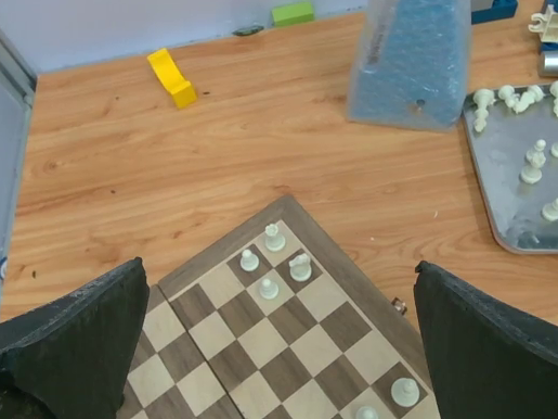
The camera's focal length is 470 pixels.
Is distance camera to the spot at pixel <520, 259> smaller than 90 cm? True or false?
True
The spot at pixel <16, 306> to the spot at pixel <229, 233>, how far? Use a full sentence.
A string stretched from the spot at pixel <16, 306> to the spot at pixel <229, 233> would measure 21.6 cm.
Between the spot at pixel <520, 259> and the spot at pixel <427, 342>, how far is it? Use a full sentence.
The segment joining the spot at pixel <427, 342> and the spot at pixel <520, 259> has a length of 31.3 cm.
